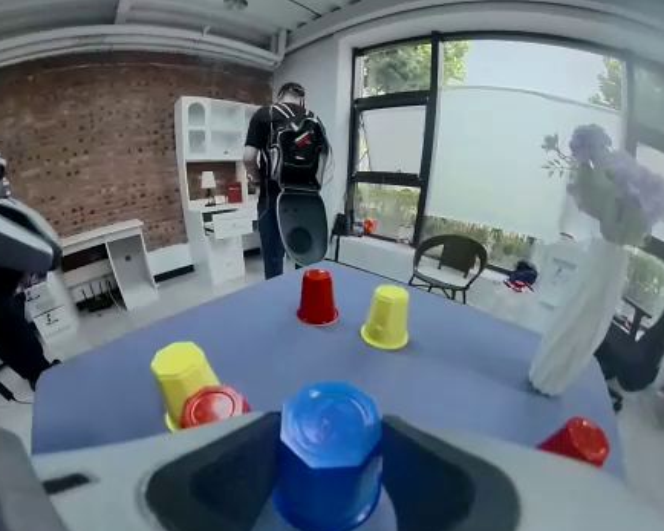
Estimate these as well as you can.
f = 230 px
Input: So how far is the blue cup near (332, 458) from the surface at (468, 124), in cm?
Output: 255 centimetres
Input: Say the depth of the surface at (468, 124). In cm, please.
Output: 182 centimetres
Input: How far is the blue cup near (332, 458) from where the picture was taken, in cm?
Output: 7 centimetres
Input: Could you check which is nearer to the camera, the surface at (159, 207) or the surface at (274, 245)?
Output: the surface at (274, 245)
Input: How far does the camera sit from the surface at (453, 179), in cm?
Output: 203 centimetres
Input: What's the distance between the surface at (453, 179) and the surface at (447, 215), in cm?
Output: 34 centimetres
